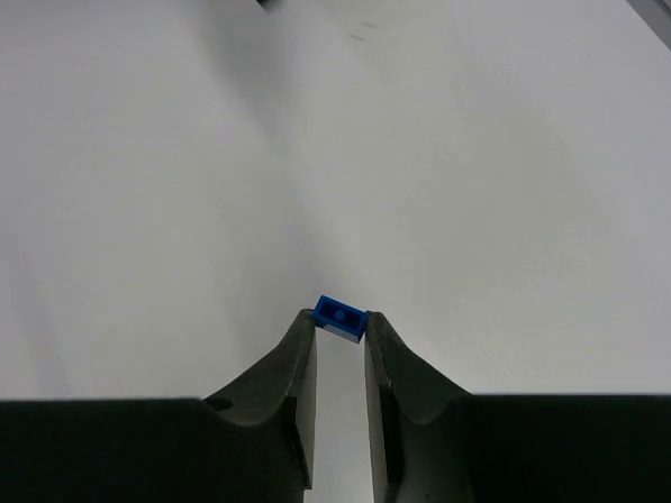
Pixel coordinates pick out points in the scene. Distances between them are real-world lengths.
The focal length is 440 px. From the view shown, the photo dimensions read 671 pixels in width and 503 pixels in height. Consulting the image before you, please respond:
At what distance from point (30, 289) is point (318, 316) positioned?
31.0 centimetres

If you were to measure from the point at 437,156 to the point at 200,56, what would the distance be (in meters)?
0.23

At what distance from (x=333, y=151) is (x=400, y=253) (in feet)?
0.33

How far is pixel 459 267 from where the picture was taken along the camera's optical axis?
1.079 ft

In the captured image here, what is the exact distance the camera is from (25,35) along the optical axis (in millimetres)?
413

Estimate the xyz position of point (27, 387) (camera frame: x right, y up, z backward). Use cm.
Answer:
(-22.1, -9.8, -32.0)

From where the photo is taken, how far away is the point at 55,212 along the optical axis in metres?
0.36

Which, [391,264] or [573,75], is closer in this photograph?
[391,264]

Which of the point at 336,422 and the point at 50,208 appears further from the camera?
the point at 50,208

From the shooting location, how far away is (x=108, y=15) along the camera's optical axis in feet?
1.36

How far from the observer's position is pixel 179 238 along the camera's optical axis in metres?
0.35

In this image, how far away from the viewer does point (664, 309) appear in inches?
12.26

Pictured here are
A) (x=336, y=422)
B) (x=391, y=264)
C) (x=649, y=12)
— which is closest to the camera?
(x=336, y=422)

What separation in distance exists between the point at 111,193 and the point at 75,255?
0.184 ft

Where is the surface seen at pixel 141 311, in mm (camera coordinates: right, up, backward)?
(-145, -45, -332)

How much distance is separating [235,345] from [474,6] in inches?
14.20

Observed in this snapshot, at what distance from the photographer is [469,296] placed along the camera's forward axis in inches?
12.68

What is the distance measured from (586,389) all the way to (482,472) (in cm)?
32.0

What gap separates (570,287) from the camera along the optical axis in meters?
0.32

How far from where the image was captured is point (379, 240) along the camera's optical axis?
0.34 metres

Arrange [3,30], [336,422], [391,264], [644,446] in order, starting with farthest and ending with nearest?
[3,30]
[391,264]
[336,422]
[644,446]

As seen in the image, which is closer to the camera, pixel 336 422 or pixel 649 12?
pixel 336 422

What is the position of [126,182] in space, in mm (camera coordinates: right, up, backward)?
(-170, 56, -364)
